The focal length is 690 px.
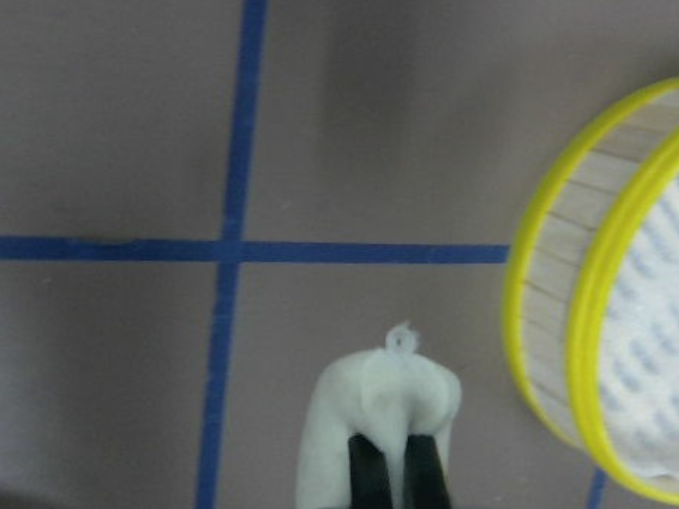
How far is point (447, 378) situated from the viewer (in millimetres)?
168

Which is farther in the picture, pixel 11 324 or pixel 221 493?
pixel 221 493

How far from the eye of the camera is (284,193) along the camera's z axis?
304 millimetres

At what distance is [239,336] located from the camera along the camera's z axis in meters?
0.319

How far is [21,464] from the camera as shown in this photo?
308 millimetres

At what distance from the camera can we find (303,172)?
0.303 m

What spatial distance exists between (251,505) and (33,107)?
214 millimetres

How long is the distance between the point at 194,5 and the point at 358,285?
143 mm

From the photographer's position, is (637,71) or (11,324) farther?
(637,71)

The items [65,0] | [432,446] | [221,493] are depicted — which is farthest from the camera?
[221,493]

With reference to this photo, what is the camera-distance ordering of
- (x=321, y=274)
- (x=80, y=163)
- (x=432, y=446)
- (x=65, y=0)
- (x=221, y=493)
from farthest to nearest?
(x=221, y=493) → (x=321, y=274) → (x=80, y=163) → (x=65, y=0) → (x=432, y=446)

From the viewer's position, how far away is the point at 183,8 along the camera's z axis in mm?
267

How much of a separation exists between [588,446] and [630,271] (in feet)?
0.268

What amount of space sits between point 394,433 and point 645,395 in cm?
22.3

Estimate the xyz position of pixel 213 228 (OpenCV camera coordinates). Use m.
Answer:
(-0.054, -0.011, 0.299)

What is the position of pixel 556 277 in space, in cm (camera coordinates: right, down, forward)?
(10.1, 1.1, 32.3)

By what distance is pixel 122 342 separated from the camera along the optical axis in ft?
0.997

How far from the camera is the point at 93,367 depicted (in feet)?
0.997

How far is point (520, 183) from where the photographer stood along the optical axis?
33.7 cm

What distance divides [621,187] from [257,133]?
16.0 cm

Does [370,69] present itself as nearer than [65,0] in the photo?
No

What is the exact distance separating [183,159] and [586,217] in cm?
18.0

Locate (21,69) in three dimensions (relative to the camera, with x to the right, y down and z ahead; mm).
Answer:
(-119, -69, 258)
